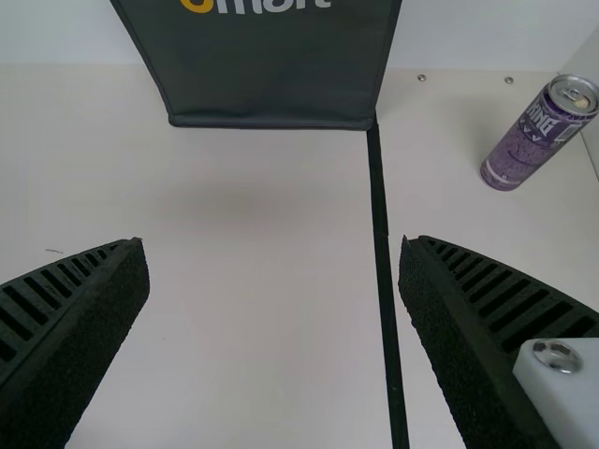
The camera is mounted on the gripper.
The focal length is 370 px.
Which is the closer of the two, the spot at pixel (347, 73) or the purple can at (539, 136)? Depth-wise, of the spot at pixel (347, 73) and the purple can at (539, 136), the nearer is the purple can at (539, 136).
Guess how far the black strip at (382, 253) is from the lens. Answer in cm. The black strip at (382, 253) sits 46.1 centimetres from the camera.
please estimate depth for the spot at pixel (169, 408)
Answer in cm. Measured from the camera, the spot at pixel (169, 408) is 38.5 centimetres away.
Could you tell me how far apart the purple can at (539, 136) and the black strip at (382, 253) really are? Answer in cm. The vector from the purple can at (539, 136) to the black strip at (382, 253) has a length of 21.6 centimetres.
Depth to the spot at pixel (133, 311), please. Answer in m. The distance from the camera to the spot at pixel (133, 311) is 0.104 metres.
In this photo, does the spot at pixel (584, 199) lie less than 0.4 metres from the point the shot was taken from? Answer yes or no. No
